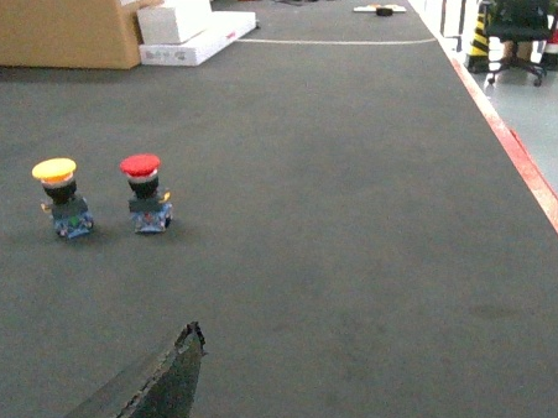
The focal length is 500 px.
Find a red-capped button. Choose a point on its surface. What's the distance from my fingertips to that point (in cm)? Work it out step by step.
Where the fingertips would meet: at (396, 337), depth ≈ 10.1 cm
Red-capped button: at (141, 165), depth ≈ 49.9 cm
Ahead = object depth - fingertip depth = 49.9 - 10.1 = 39.8 cm
Right of the fingertips ≈ -22.1 cm
Down from the fingertips ≈ -8.4 cm
Straight-line distance = √(ahead² + right² + down²) = √(39.8² + (-22.1)² + (-8.4)²) = 46.3 cm
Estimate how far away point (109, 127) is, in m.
0.822
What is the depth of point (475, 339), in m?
0.402
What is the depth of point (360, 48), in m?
1.352
